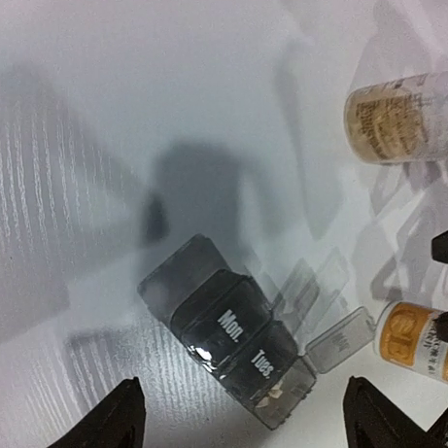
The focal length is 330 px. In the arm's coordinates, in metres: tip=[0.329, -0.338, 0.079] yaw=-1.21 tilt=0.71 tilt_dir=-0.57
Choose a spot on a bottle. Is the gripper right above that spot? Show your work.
Bottle: pixel (432, 116)
Spot straight below the gripper: (169, 343)
Offset right in the image ~ 0.109 m
Offset up in the image ~ 0.102 m
Image right, in the arm's axes = (cos(yaw), sin(yaw)) = (cos(-1.21), sin(-1.21)) = (0.353, -0.936)
Image up, in the arm's axes = (-sin(yaw), cos(yaw)) = (0.936, 0.353)
Move = offset right * image right + offset up * image up = 0.109 * (0.353, -0.936) + 0.102 * (0.936, 0.353) = (0.134, -0.066) m
Goal = tip + move = (0.329, -0.338) + (0.134, -0.066) = (0.463, -0.404) m
Length of the move = sqrt(0.134**2 + (-0.066)**2) = 0.149 m
Lined up (within 0.02 m)? 0.149 >= 0.02, so no
